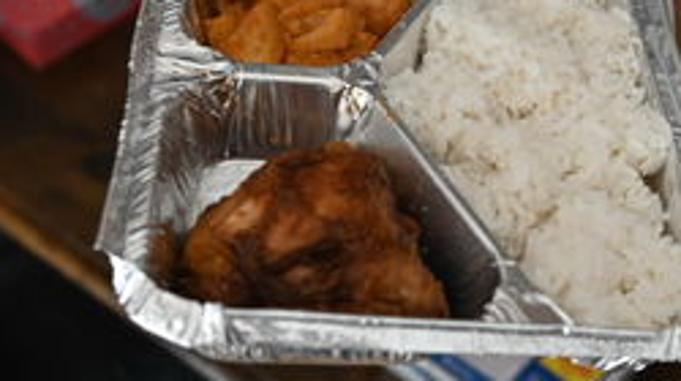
Seen from the camera, the aluminum foil tray seen at 347,102 lies at a depth of 539 millimetres.
